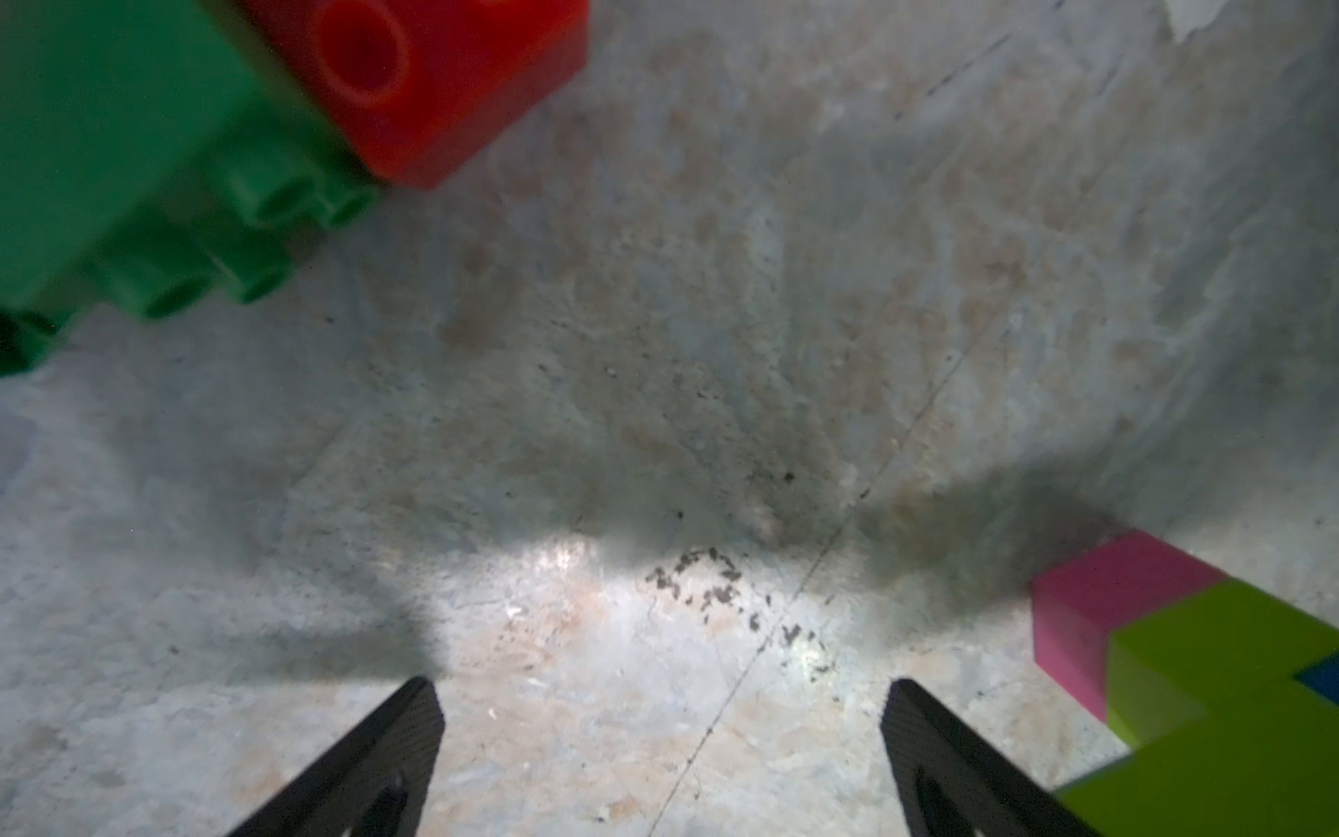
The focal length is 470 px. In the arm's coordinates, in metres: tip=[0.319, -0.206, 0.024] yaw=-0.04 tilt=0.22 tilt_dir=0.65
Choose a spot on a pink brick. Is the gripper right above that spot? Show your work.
Pink brick: at (1137, 573)
Spot straight below the gripper: (651, 639)
Offset right in the image ≈ 0.116 m
Offset up in the image ≈ 0.012 m
Image right, in the arm's axes = (cos(yaw), sin(yaw)) = (cos(-0.04), sin(-0.04)) = (0.999, -0.040)
Image up, in the arm's axes = (-sin(yaw), cos(yaw)) = (0.040, 0.999)
Move = offset right × image right + offset up × image up = 0.116 × (0.999, -0.040) + 0.012 × (0.040, 0.999) = (0.116, 0.007) m
Goal = tip + move = (0.319, -0.206) + (0.116, 0.007) = (0.435, -0.199) m
Length of the move = √(0.116² + 0.007²) = 0.116 m
Lined up (within 0.02 m)? 0.116 ≥ 0.02, so no
